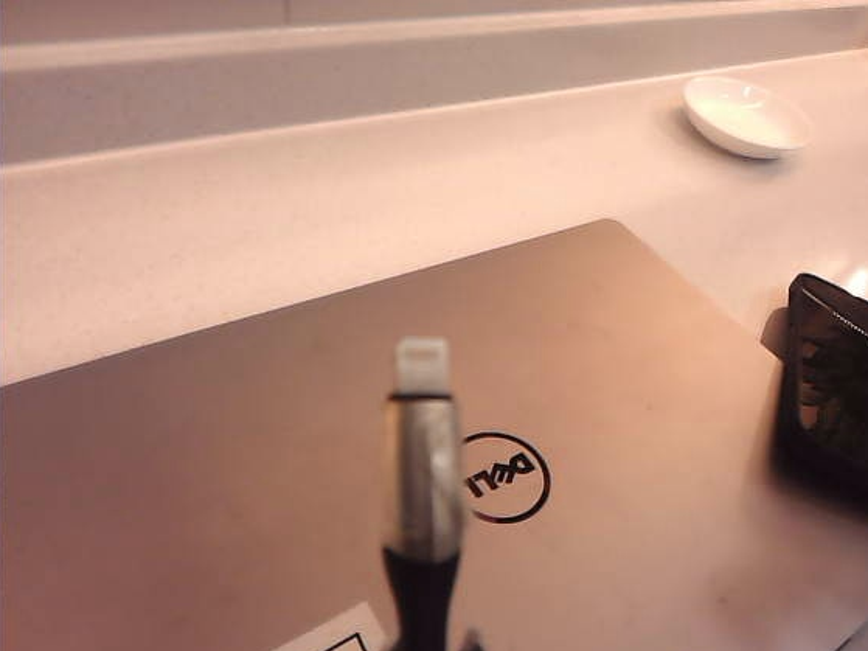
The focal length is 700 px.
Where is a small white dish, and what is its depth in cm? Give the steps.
Position in the image: (738, 115)
Edge pixels: (686, 99), (808, 140)
Span in the image = √((808 - 686)² + (140 - 99)²) = 129 px
Real span ≈ 9.6 cm
Distance from the camera = focal length · real span / span in the image = 700 · 9.6 / 129 = 52.1 cm
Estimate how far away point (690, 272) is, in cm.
41.0
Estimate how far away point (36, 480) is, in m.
0.224
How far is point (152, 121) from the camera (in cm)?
37.9
